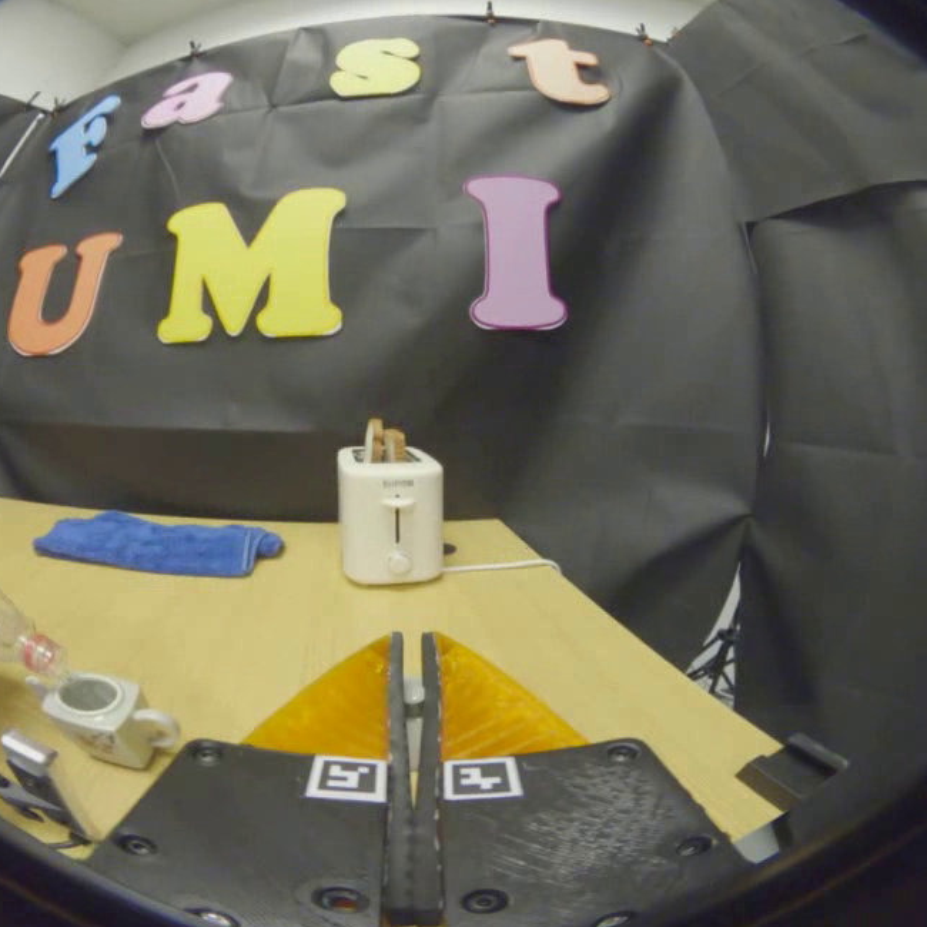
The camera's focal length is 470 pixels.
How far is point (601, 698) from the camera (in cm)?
28.9
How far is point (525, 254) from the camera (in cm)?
64.1
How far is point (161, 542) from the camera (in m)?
0.595
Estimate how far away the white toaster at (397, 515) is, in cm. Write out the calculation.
Actual size ≈ 12.0 cm
Opposite edges: (338, 515), (441, 515)
Size in the image = 441 − 338 = 103 px
Depth = focal length × actual size ÷ size in the image = 470 × 12.0 ÷ 103 = 54.8 cm
